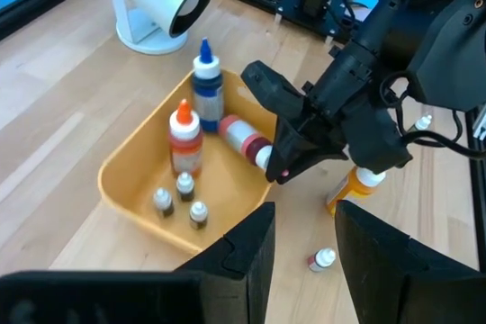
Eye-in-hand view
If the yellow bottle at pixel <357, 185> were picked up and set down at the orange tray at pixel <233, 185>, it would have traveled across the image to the left.
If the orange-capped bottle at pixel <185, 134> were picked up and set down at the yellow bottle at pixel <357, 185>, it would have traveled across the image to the right.
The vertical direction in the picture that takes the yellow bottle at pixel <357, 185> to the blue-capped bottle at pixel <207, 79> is up.
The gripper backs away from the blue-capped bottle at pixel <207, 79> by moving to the right.
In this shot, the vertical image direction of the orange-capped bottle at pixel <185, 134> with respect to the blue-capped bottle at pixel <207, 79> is down.
